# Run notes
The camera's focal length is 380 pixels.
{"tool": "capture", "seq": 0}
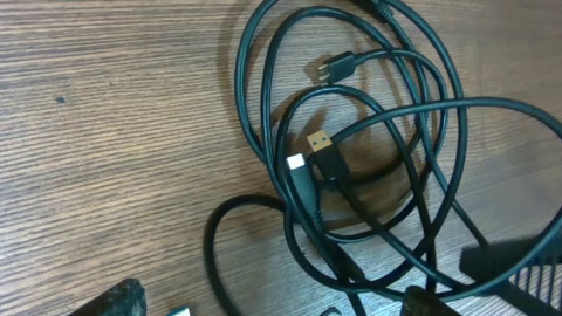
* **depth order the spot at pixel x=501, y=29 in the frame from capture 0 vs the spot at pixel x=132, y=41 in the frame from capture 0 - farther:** spot at pixel x=501, y=29 in the frame from capture 0
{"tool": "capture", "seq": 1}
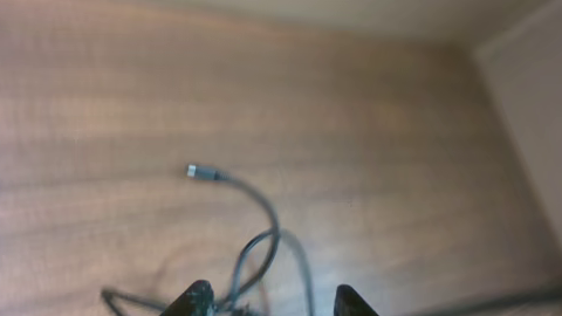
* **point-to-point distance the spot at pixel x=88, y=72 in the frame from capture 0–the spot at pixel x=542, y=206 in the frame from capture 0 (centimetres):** 42
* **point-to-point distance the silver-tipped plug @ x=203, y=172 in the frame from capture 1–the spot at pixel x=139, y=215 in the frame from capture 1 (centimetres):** 8
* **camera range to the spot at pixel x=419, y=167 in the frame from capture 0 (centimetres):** 29
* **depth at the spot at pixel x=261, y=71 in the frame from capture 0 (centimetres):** 23
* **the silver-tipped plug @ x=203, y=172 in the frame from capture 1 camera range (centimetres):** 42
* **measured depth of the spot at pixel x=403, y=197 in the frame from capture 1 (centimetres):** 57
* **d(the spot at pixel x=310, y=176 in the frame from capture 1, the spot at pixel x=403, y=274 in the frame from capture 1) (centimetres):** 18
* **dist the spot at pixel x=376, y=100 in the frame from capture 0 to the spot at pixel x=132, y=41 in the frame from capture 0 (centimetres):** 16
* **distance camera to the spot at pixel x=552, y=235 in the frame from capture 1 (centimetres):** 73
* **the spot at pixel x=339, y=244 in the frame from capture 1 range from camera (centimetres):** 48
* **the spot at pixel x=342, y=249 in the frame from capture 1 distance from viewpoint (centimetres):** 48
